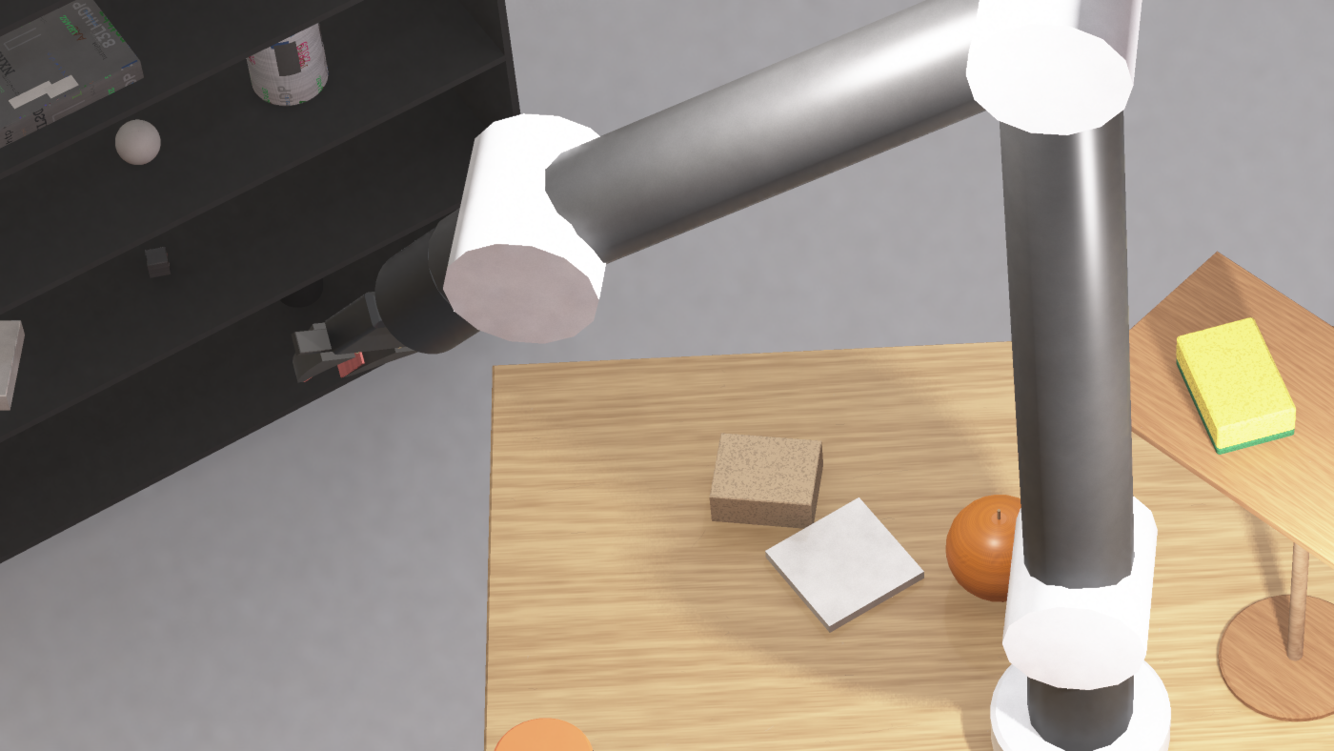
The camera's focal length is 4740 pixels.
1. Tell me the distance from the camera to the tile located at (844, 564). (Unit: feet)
Approx. 11.7 feet
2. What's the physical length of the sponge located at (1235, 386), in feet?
Approx. 0.3 feet
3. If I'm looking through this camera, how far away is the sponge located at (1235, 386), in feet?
Approx. 10.7 feet
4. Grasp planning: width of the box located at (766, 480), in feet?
Approx. 0.3 feet
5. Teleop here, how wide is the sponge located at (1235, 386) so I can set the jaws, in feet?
Approx. 0.2 feet
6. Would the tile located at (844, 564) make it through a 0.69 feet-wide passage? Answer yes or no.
Yes
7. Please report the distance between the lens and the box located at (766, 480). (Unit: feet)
Approx. 11.8 feet
